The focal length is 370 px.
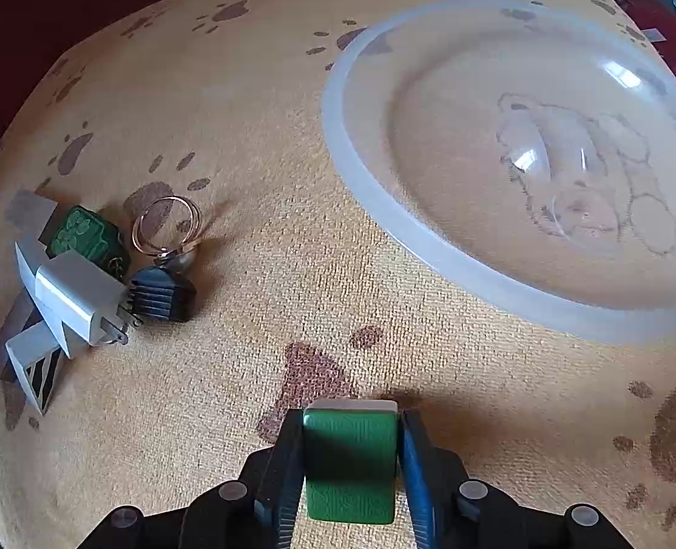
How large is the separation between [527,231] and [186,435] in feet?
0.580

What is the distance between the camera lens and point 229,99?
224mm

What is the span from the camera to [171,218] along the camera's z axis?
191mm

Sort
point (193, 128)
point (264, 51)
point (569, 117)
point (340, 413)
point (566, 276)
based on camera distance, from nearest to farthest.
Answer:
1. point (340, 413)
2. point (566, 276)
3. point (569, 117)
4. point (193, 128)
5. point (264, 51)

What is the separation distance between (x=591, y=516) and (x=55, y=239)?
276 millimetres

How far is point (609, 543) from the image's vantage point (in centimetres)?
4.5

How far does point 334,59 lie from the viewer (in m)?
0.224

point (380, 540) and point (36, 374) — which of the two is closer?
point (380, 540)

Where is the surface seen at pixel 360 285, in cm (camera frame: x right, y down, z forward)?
(0.9, 0.5, 15.6)

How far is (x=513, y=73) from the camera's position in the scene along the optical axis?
19.8 cm

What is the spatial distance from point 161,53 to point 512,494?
0.414 meters

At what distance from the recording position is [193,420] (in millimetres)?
145

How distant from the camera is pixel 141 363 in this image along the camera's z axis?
16.0 cm

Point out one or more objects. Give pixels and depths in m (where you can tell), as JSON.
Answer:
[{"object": "green block", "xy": [350, 460], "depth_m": 0.103}, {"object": "clear dome lid", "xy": [475, 272]}]

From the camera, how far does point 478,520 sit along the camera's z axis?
0.201 feet

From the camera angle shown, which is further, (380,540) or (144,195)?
(144,195)

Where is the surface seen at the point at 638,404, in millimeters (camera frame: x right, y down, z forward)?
(127, 51, 114)

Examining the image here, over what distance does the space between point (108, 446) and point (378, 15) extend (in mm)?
336
